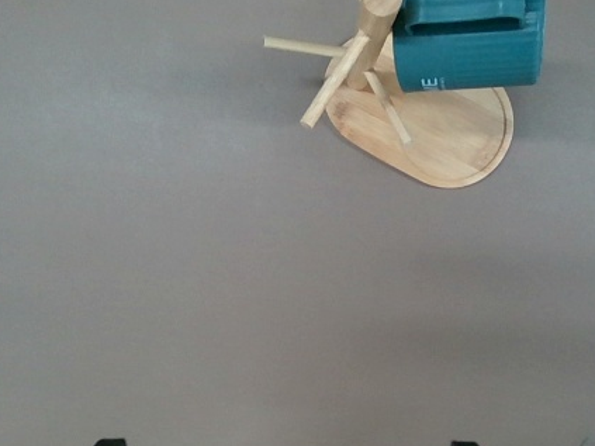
[request] what depth is the cup @ (473,28) at
[reply] Approximately 14.0 in.
[request] How far back from the lens is the mug tree @ (446,142)?
[reply] Approximately 24.0 in.
[request] Less than 60 in from the camera: is that where the surface at (54,355) is?
[reply] Yes.
